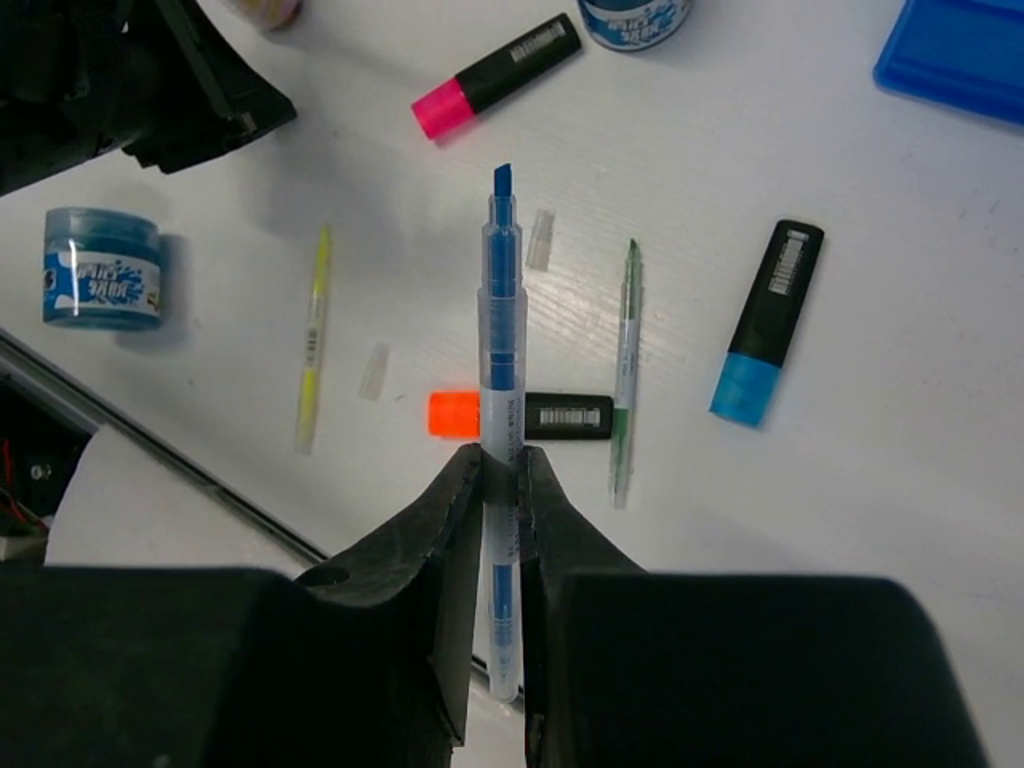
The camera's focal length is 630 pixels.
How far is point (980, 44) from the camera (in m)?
0.262
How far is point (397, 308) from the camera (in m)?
0.385
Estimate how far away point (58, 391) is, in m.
0.459
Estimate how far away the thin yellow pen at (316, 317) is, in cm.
40.2
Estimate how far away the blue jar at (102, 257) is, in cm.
40.0
